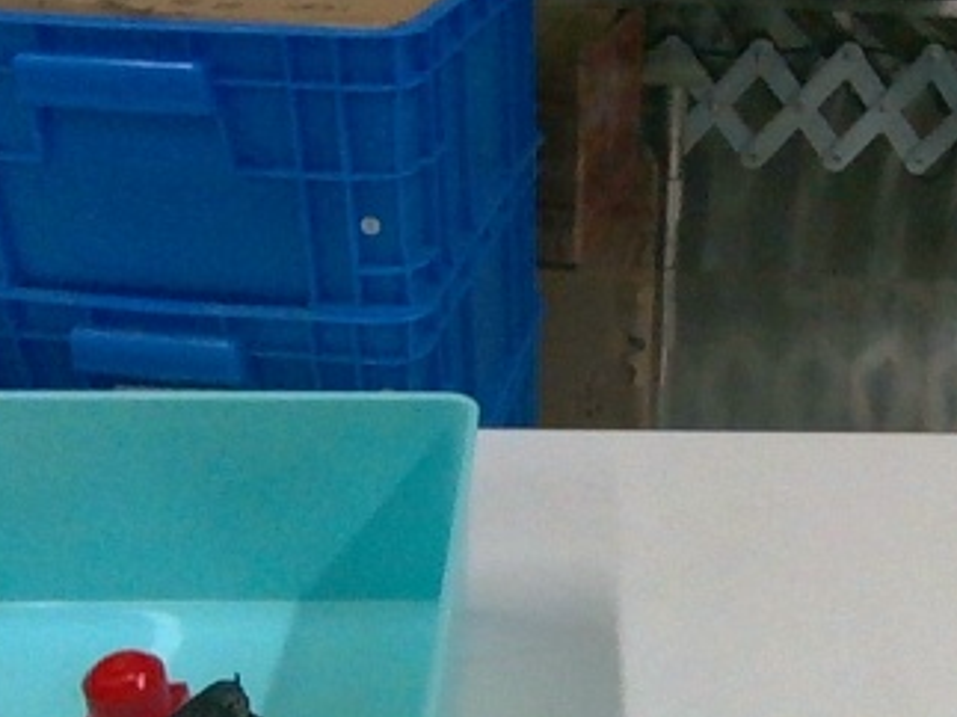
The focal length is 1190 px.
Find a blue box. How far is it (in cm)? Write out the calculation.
Position in the image: (182, 161)
Edges: (190, 21), (207, 299)
Apparent size = sqrt((207 - 190)**2 + (299 - 21)**2) = 279 px
True size ~ 15.7 cm
Distance from the camera = focal length * true size / apparent size = 1190 * 15.7 / 279 = 67.0 cm
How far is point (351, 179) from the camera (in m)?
0.648
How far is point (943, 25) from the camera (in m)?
1.603
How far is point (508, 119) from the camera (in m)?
0.843
